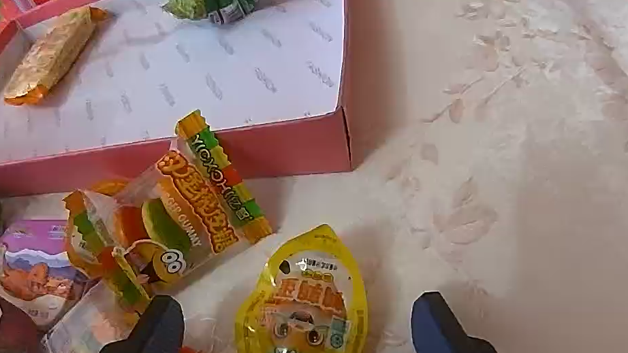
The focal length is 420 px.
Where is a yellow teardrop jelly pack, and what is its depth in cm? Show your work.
Pixel: (302, 314)
Edges: (257, 283), (364, 347)
Size in the image = sqrt((364 - 257)^2 + (347 - 283)^2) = 125 px
True size: about 3.6 cm
Depth = focal length * true size / size in the image = 420 * 3.6 / 125 = 12.1 cm
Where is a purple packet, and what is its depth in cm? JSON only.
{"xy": [40, 266], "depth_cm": 14.3}
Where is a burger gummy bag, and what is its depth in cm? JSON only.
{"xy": [163, 226], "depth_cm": 13.4}
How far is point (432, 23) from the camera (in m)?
0.203
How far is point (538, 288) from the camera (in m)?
0.116
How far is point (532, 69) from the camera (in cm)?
16.8
